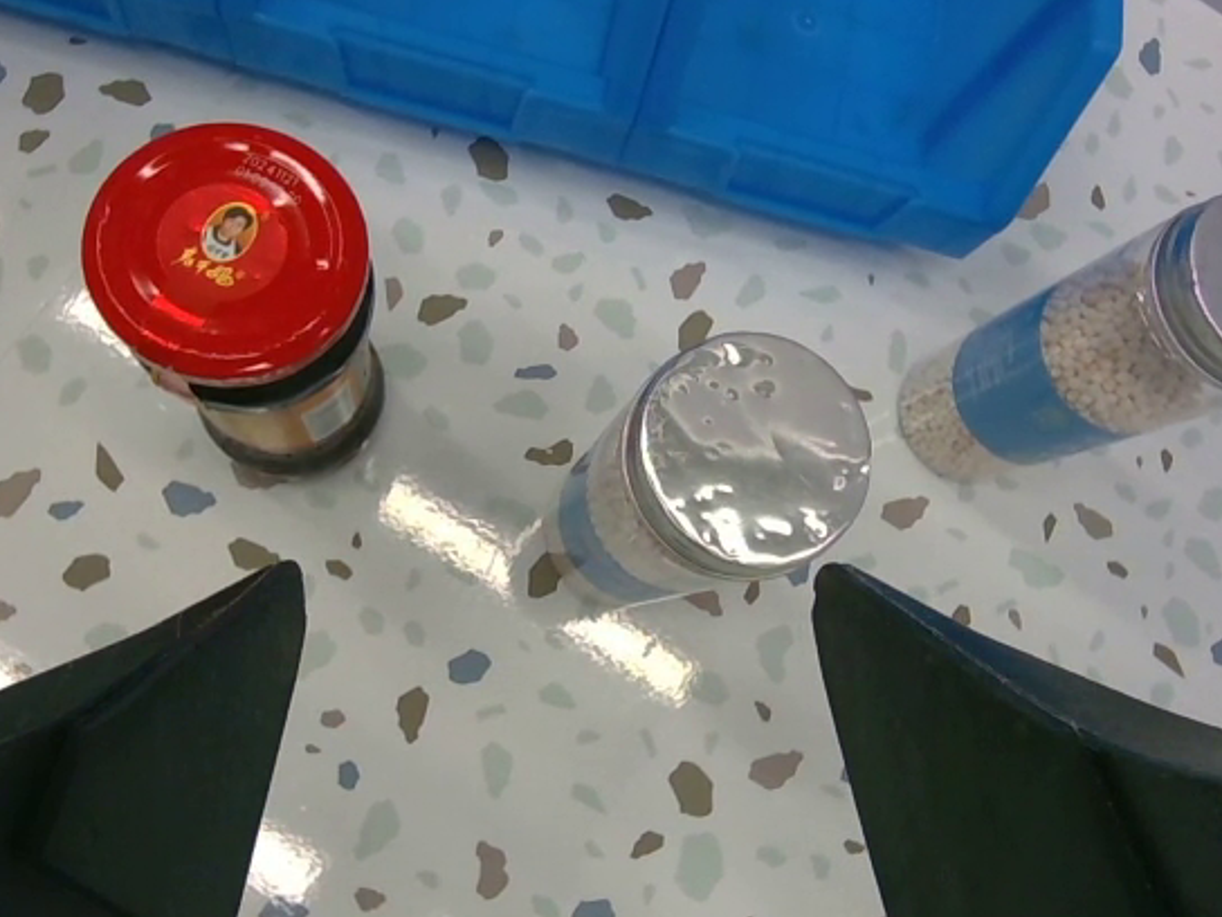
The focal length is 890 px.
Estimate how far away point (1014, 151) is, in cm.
32.9
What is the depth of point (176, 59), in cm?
35.7
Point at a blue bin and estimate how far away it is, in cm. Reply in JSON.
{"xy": [865, 82], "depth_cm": 40.7}
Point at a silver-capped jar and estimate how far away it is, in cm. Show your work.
Pixel: (724, 475)
Endpoints: (683, 354), (726, 580)
Span in the image = √((726 - 683)² + (580 - 354)²) = 230 px
Actual span ≈ 5.3 cm
Distance = focal length · actual span / span in the image = 890 · 5.3 / 230 = 20.5 cm
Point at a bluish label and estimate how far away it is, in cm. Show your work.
Pixel: (1014, 410)
Endpoints: (991, 322), (1053, 456)
Span in the image = √((1053 - 991)² + (456 - 322)²) = 148 px
Actual span ≈ 5.4 cm
Distance = focal length · actual span / span in the image = 890 · 5.4 / 148 = 32.5 cm
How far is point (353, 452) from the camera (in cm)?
33.0
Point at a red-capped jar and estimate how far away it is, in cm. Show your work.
Pixel: (225, 234)
Endpoints: (155, 376), (357, 205)
Span in the image = √((357 - 155)² + (376 - 205)²) = 265 px
Actual span ≈ 6.3 cm
Distance = focal length · actual span / span in the image = 890 · 6.3 / 265 = 21.2 cm
